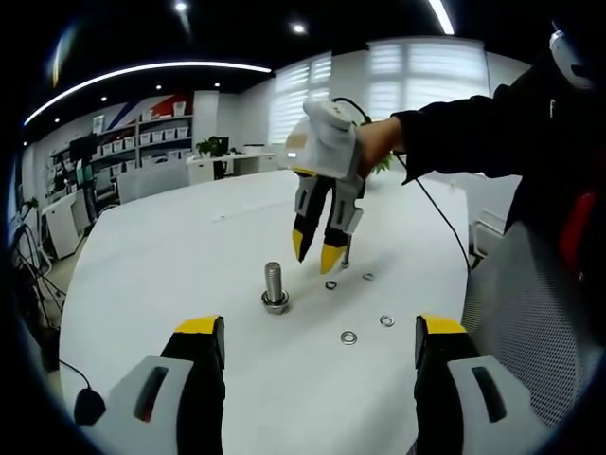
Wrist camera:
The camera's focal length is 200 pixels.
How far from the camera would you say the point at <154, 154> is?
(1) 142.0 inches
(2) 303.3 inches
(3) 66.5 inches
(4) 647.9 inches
(1) 142.0 inches
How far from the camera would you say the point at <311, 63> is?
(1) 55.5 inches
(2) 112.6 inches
(2) 112.6 inches
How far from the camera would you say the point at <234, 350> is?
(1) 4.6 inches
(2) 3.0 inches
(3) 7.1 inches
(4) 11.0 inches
(3) 7.1 inches
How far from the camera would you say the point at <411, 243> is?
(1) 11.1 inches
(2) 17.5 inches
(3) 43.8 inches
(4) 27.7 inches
(2) 17.5 inches
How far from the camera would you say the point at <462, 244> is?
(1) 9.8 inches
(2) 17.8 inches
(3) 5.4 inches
(2) 17.8 inches
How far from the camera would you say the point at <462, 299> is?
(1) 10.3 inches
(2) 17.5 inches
(1) 10.3 inches
